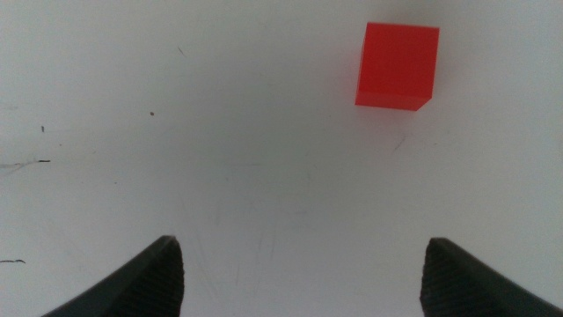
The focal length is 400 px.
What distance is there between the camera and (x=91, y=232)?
1.127ft

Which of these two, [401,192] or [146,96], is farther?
[146,96]

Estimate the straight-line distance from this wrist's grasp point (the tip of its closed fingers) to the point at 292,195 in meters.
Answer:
0.20

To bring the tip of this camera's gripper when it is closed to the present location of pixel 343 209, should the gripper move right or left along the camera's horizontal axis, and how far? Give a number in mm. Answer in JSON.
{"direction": "right", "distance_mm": 46}

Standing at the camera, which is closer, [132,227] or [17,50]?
[132,227]

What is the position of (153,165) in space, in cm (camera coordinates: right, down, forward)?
(-10.4, 0.5, 34.0)

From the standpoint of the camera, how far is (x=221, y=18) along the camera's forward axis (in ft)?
1.12

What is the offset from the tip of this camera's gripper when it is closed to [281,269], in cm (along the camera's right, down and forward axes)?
(-0.3, 5.5, 20.0)

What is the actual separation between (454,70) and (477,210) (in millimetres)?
109

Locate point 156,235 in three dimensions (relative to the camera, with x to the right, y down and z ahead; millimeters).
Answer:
(-101, 63, 336)

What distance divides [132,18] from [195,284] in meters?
0.24

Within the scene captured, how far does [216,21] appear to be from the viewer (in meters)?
0.34

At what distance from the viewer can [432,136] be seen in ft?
1.01

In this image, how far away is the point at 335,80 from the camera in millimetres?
324

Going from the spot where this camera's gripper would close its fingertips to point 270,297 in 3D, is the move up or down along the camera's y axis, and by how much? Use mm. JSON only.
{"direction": "down", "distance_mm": 77}

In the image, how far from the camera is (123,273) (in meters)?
0.09

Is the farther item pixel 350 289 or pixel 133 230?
pixel 133 230

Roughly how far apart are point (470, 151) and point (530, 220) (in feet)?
0.22

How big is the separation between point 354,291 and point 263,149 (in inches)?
5.24

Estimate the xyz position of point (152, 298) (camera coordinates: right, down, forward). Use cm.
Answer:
(-3.0, 3.3, 9.6)

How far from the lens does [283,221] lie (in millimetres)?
321

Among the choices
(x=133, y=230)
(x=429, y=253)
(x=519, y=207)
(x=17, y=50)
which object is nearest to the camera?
(x=429, y=253)

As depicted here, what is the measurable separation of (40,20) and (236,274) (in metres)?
0.29

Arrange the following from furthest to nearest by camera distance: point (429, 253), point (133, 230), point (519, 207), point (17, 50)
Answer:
point (17, 50), point (133, 230), point (519, 207), point (429, 253)

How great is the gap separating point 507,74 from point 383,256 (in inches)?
6.60

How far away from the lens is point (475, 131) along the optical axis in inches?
11.99

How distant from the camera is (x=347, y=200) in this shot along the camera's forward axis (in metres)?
0.32
